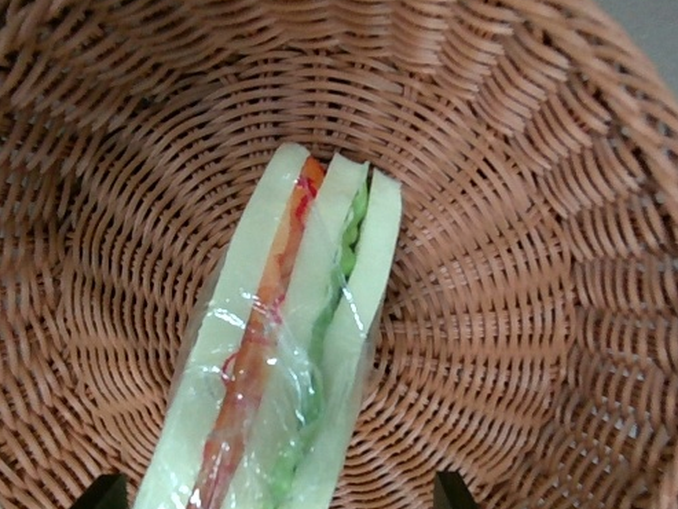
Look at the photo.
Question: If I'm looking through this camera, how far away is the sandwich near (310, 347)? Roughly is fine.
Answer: 6 inches

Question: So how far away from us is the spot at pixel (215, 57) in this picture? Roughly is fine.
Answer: 8 inches

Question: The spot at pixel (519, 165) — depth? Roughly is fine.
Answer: 8 inches

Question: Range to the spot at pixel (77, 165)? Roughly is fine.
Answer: 9 inches

